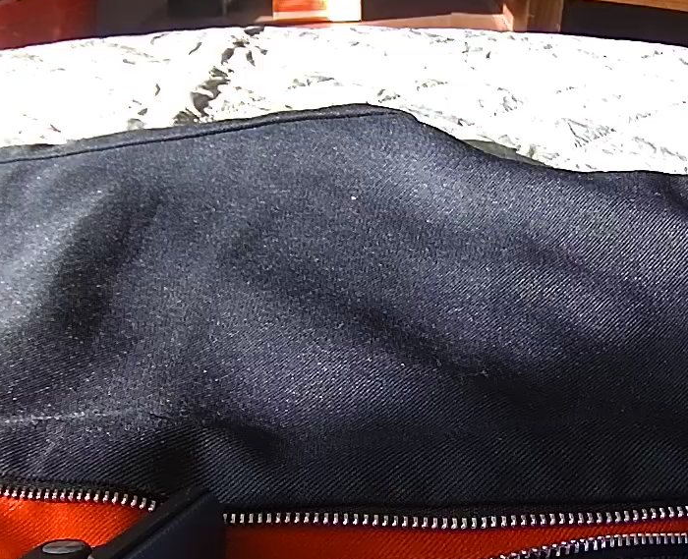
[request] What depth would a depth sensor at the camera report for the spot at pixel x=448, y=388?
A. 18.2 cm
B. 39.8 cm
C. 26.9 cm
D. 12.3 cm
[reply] A.
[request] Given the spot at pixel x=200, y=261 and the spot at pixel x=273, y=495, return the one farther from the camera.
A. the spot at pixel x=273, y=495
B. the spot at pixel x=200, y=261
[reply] B.
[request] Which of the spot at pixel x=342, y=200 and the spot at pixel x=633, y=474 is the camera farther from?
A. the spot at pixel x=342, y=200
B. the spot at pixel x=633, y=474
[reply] A.
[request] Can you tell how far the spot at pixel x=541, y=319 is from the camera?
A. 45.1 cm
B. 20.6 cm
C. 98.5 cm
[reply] B.
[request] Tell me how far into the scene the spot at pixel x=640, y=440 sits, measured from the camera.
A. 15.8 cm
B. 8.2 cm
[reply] A.
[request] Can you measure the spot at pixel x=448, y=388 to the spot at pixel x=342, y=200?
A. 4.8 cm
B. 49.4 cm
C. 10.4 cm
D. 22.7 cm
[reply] C.
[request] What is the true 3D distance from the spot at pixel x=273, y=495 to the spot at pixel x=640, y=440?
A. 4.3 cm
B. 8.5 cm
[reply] B.
